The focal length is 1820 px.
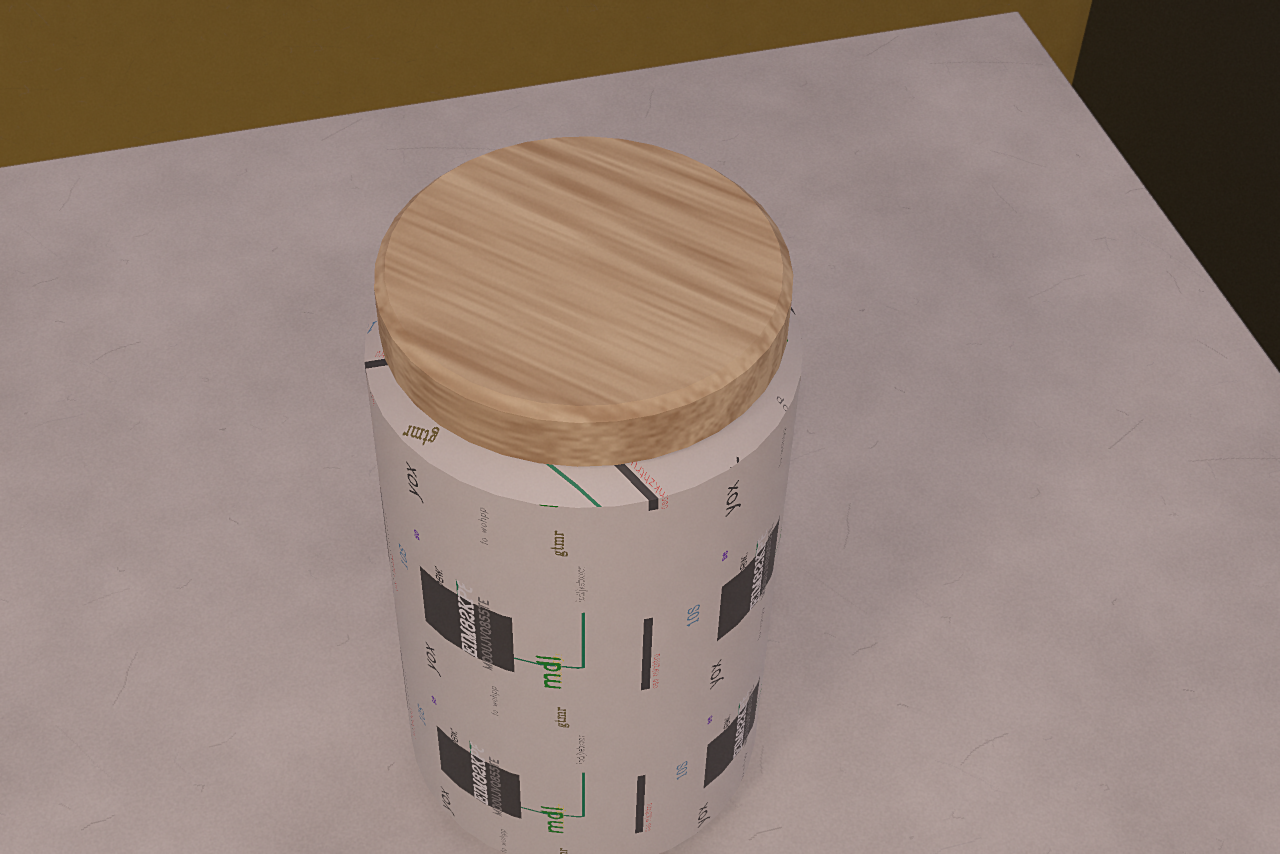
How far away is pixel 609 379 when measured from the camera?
12.10 inches

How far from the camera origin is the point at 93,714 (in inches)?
17.23

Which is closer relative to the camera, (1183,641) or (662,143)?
(1183,641)

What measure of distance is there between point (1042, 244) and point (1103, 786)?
0.632ft

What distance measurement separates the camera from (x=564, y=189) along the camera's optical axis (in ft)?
1.117

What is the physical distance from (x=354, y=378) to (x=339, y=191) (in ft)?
0.270

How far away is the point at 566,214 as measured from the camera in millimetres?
336

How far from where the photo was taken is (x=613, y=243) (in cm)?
33.1

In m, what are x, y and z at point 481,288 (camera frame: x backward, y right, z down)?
(-0.322, -0.028, -0.024)

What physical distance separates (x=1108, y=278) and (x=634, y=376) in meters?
0.284

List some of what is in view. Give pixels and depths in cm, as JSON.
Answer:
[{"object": "jar", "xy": [583, 486], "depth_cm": 31.4}]

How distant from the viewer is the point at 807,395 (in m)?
0.515

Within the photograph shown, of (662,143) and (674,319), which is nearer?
(674,319)

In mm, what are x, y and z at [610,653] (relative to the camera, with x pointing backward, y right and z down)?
(-346, -6, 43)

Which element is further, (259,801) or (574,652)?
(259,801)

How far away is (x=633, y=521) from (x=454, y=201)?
2.74 inches

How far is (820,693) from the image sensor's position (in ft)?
1.465

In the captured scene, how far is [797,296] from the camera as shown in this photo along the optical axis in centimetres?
54.2
